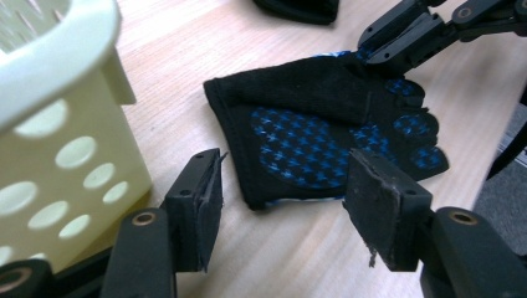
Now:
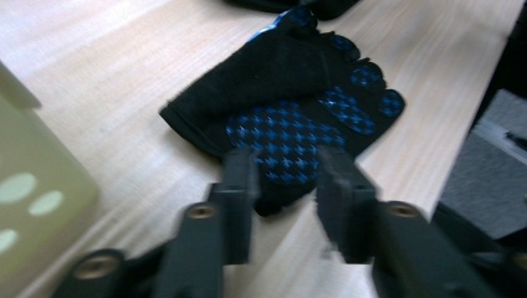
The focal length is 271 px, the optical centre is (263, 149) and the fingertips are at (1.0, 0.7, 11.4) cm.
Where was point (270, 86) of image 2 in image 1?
[305, 97]
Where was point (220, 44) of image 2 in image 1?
[259, 51]
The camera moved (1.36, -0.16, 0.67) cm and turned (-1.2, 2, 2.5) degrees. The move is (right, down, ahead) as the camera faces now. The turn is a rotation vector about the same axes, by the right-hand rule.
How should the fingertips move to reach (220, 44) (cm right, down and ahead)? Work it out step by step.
In image 1: (259, 51)
Lens distortion: small
With the camera's turn undone = (259, 51) rotated by (1.2, -2, -2.5) degrees = (245, 45)
Disparity in x = 245 - 220 = 25 px
Pixels from centre = 245 - 263 = -18 px
Depth = (focal length * move right - pixels from centre * move ahead) / disparity = (271 * 1.36 - (-18) * 0.67) / 25 = (368.56 - (-12.06)) / 25 = 380.62 / 25 = 15.2 cm
Right of the camera = (x - centre x) * depth / focal length = (220 - 263) * 15.2 / 271 = -2.4 cm
Down from the camera = (y - centre y) * depth / focal length = (44 - 149) * 15.2 / 271 = -5.9 cm
From the fingertips = (right, down, depth) - fingertips = (-2.4, -5.9, 15.2) - (1.0, 0.7, 11.4) = (-3.4, -6.6, 3.8) cm
Between the fingers? no
